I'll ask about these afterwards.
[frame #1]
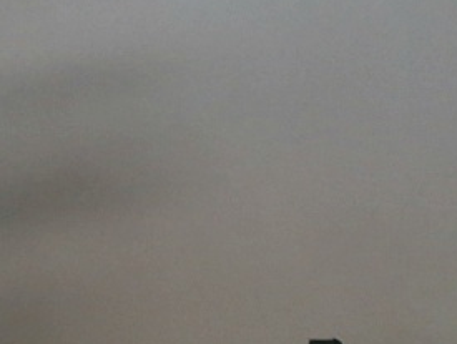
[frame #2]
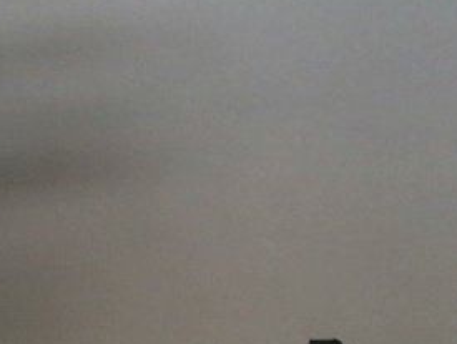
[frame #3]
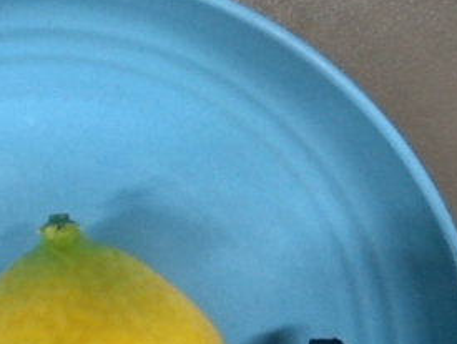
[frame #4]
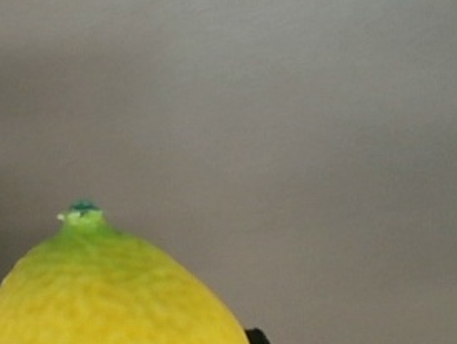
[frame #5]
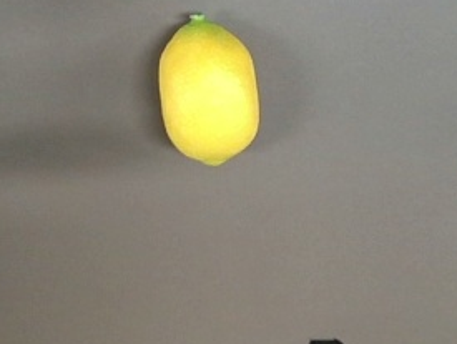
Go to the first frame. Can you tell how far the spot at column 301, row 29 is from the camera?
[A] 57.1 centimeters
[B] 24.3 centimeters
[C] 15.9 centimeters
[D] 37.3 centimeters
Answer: A
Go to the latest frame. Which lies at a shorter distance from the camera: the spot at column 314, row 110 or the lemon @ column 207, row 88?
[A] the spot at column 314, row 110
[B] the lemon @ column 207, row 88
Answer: B
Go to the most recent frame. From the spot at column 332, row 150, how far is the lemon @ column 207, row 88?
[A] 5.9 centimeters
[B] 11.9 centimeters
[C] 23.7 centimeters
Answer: B
